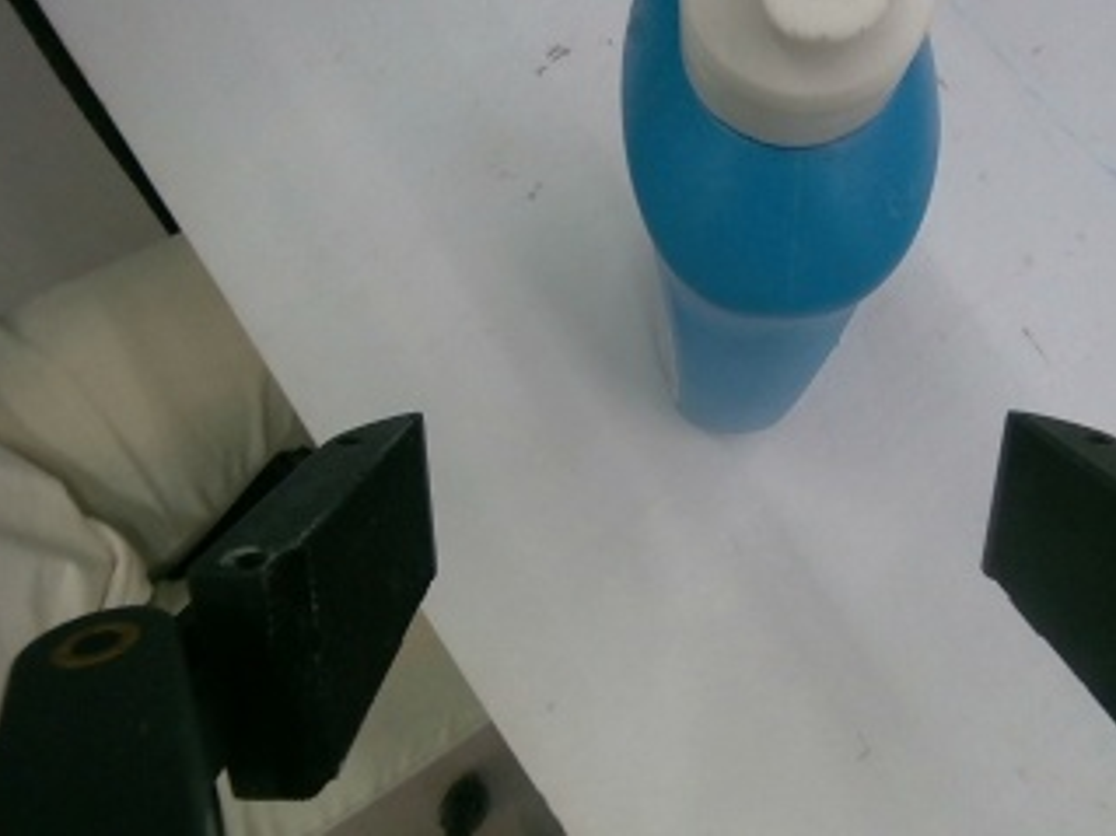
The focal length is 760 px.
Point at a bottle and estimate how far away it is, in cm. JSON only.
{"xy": [778, 85], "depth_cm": 9.2}
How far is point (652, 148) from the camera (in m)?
0.119
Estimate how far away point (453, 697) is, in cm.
41.4
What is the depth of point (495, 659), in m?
0.267
